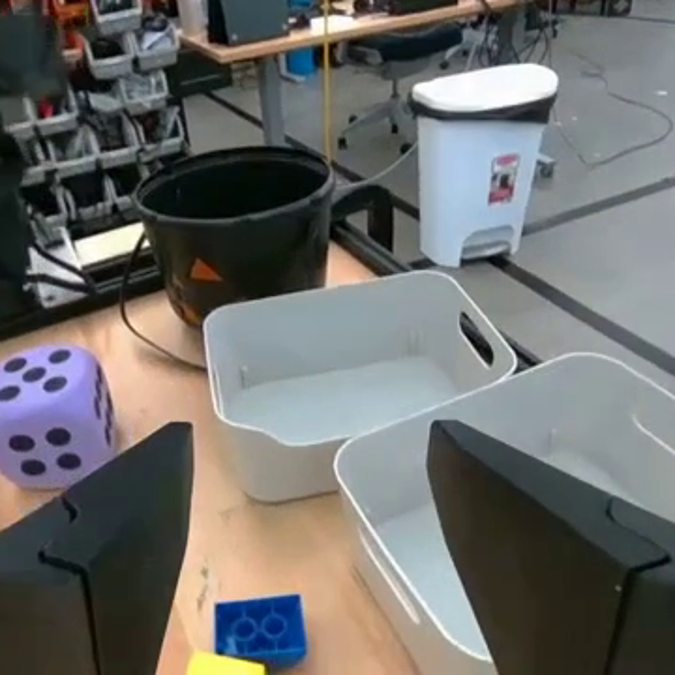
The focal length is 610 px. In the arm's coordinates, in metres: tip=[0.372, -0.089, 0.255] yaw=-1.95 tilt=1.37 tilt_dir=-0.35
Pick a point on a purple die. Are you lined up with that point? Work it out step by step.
Purple die: at (45, 390)
Where the gripper would land if lowered vertically: below the picture
Error right in the picture ≈ -0.174 m
Error up in the picture ≈ 0.250 m
Picture right, in the arm's axes = (cos(yaw), sin(yaw)) = (cos(-1.95), sin(-1.95)) = (-0.370, -0.929)
Picture up, in the arm's axes = (-sin(yaw), cos(yaw)) = (0.929, -0.370)
Move = error right × picture right + error up × picture up = -0.174 × (-0.370, -0.929) + 0.250 × (0.929, -0.370) = (0.297, 0.069) m
Target = tip + move = (0.372, -0.089) + (0.297, 0.069) = (0.669, -0.020) m
Length of the move = √(0.297² + 0.069²) = 0.305 m
Lined up (within 0.02 m)? 0.305 ≥ 0.02, so no
